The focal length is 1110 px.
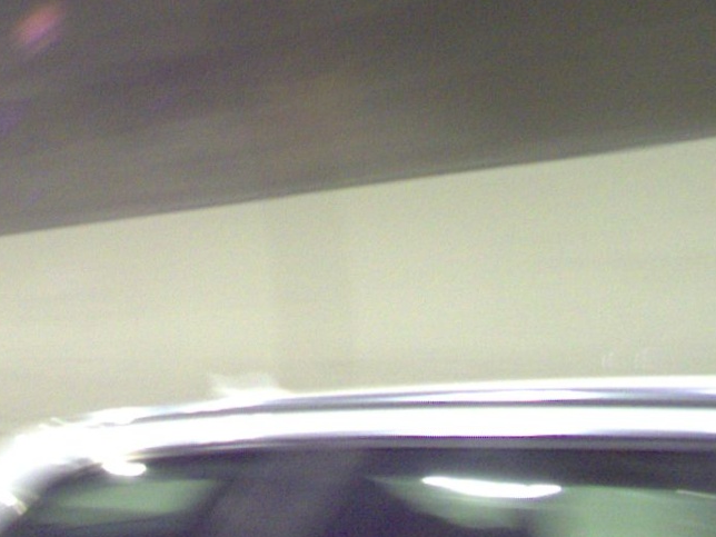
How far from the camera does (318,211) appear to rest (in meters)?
10.4

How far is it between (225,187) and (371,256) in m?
1.60

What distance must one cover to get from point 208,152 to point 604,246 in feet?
11.9

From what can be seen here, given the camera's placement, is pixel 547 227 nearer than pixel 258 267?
Yes

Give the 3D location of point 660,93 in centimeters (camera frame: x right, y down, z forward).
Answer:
(210, -120, 895)

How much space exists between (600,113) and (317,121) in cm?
236

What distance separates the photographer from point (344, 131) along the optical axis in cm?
1004

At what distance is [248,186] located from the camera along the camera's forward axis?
1059 cm

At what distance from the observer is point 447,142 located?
31.8ft

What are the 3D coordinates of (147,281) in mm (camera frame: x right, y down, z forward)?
(-2150, 113, 11319)

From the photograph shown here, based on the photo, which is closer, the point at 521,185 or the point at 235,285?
the point at 521,185

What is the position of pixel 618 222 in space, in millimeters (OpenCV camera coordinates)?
(1907, -317, 9268)

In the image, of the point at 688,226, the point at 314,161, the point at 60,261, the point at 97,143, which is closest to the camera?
the point at 688,226

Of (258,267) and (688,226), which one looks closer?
(688,226)

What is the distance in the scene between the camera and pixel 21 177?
38.6 ft

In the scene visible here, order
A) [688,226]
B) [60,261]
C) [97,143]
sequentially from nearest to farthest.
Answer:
1. [688,226]
2. [97,143]
3. [60,261]

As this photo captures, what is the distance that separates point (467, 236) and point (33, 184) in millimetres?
4763

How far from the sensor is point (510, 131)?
9.45 m

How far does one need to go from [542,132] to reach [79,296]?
512 cm

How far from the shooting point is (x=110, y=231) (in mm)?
11436

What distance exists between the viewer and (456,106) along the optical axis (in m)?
9.55

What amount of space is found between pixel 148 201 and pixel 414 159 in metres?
2.83

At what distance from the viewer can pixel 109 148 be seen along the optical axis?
11118 millimetres
